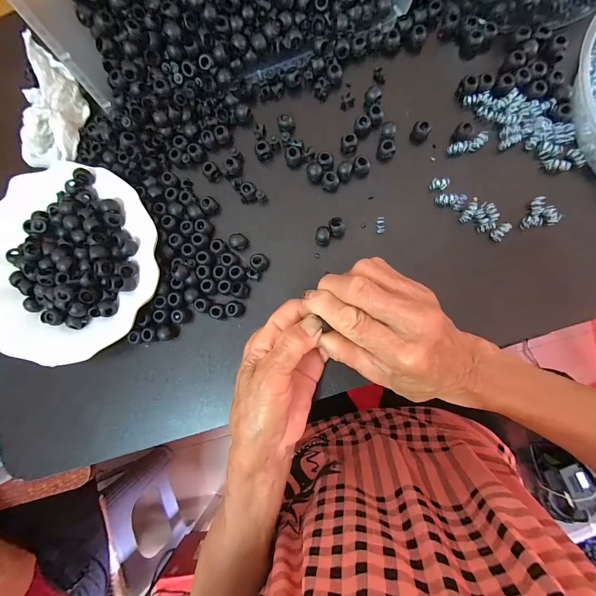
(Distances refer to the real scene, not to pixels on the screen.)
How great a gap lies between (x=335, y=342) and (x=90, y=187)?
26.6cm

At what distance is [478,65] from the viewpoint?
0.29 m

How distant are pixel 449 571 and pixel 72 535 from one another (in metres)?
0.85

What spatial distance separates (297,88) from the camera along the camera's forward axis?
303mm

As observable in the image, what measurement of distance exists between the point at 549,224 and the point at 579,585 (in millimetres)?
244

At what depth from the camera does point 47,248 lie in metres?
0.28

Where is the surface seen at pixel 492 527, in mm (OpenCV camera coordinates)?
(143, 169, 224)

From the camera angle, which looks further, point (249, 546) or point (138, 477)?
point (138, 477)

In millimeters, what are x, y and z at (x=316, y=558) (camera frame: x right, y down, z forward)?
(13, 189, 221)

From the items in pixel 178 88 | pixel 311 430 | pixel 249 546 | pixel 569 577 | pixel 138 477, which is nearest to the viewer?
pixel 569 577

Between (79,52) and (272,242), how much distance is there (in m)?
0.21

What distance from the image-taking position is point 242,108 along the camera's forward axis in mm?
286

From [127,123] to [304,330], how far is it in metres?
0.25

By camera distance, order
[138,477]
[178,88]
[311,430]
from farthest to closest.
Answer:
[138,477], [311,430], [178,88]

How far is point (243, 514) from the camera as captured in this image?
0.807 ft

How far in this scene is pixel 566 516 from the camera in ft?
1.88

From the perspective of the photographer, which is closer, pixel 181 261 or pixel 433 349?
pixel 433 349

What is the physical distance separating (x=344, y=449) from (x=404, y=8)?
456 mm

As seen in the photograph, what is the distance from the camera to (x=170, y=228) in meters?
0.28

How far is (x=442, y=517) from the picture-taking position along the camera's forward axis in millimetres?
253

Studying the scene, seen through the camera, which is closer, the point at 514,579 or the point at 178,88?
the point at 514,579

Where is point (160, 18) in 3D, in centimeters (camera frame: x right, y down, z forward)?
(-11.6, -23.5, 25.7)

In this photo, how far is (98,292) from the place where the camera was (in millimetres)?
274
